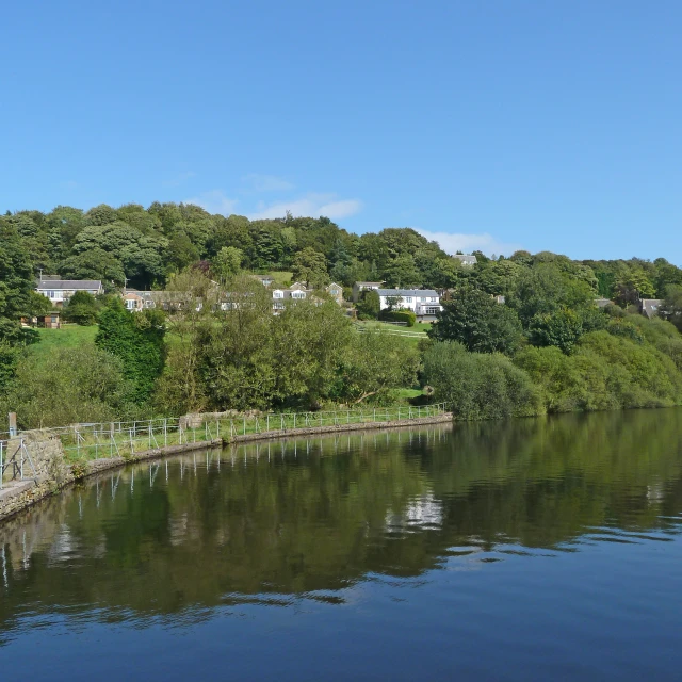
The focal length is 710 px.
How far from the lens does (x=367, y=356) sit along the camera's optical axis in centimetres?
5828

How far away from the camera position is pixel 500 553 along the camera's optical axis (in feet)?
58.6

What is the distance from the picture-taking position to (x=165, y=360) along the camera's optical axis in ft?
181

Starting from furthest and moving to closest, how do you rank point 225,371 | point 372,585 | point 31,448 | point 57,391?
1. point 225,371
2. point 57,391
3. point 31,448
4. point 372,585

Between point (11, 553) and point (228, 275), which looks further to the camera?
point (228, 275)

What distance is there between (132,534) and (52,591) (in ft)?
16.0

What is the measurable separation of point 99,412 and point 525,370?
4334 cm

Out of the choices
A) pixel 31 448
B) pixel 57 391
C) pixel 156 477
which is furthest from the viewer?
pixel 57 391

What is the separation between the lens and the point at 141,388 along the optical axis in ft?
177

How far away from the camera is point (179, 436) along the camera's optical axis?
40000 millimetres

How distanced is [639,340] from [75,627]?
7624 centimetres

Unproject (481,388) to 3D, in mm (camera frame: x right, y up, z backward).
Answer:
(12167, -4117, -62000)

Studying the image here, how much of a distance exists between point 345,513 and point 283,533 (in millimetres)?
3240

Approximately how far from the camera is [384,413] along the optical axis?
5694 centimetres

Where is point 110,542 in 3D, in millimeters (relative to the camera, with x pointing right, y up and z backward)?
(-6108, -5347, -18906)

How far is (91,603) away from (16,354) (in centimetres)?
4155

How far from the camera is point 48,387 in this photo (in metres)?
39.2

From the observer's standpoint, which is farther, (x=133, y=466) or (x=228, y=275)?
(x=228, y=275)

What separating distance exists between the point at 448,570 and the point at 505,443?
27.9m

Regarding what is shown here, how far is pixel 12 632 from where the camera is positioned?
42.2 feet

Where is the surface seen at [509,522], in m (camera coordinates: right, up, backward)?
(5.02, -5.40, -21.23)

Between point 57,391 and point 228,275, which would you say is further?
point 228,275

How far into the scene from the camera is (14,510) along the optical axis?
21797 mm
